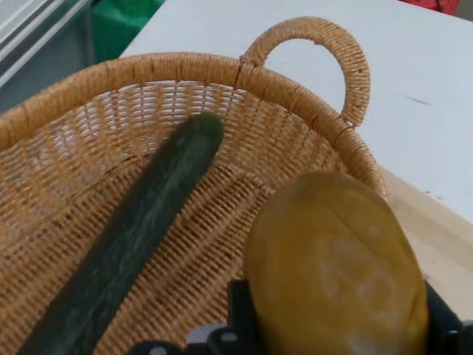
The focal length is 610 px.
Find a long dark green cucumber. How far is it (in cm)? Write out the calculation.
Pixel: (97, 278)
Edges: (71, 275), (118, 307)
Apparent size = √((118 − 71)² + (307 − 275)²) = 57 px
Actual size ≈ 3.4 cm
Depth = focal length × actual size ÷ apparent size = 610 × 3.4 ÷ 57 = 36.4 cm
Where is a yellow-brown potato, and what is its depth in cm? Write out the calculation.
Pixel: (336, 287)
Edges: (249, 289), (424, 289)
Apparent size = 424 − 249 = 175 px
Actual size ≈ 4.5 cm
Depth = focal length × actual size ÷ apparent size = 610 × 4.5 ÷ 175 = 15.7 cm
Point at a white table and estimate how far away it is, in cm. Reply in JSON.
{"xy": [458, 75], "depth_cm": 62.8}
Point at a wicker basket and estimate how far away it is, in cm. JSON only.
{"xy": [3, 225], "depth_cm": 44.0}
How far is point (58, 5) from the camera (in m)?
0.70
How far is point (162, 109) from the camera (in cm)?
49.2
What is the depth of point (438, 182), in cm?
52.8
